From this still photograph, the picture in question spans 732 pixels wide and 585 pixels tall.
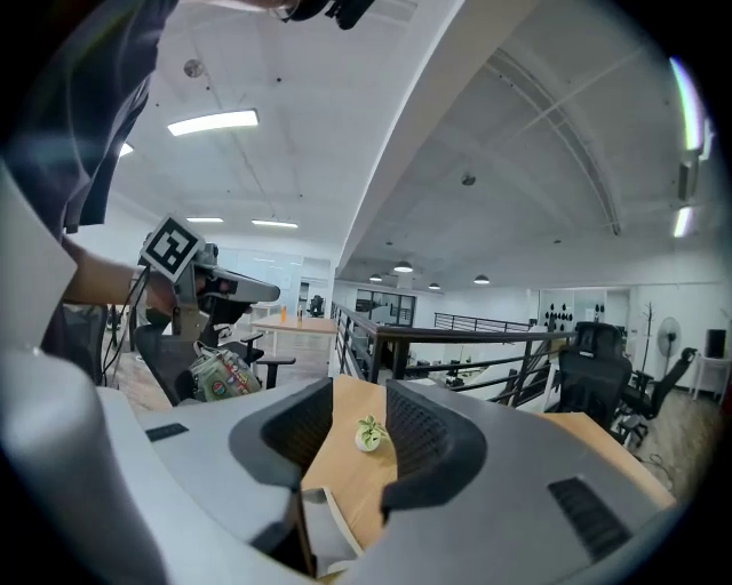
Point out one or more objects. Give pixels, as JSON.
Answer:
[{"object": "case", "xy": [325, 527]}]

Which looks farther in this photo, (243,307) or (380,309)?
(380,309)

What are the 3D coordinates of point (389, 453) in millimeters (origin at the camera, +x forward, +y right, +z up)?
(351, 69, -409)

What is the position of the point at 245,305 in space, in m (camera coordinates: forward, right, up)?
(0.242, -0.184, -0.017)

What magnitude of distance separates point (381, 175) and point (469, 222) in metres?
3.607

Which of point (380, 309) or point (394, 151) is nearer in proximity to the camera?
point (394, 151)

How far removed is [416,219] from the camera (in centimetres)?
408.1

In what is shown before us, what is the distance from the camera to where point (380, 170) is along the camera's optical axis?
1144 mm

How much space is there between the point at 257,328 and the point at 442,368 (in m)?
1.791

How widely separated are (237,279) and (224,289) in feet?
0.072

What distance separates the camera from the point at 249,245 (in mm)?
4619

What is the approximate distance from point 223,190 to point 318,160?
2.830 meters

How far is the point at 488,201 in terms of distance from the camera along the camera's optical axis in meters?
2.794

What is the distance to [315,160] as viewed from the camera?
2.663 m

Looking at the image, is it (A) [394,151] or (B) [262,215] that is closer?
(A) [394,151]

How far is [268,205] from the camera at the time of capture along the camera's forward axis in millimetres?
4152

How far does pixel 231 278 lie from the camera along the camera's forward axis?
0.647 feet

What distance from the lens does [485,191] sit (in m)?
2.559
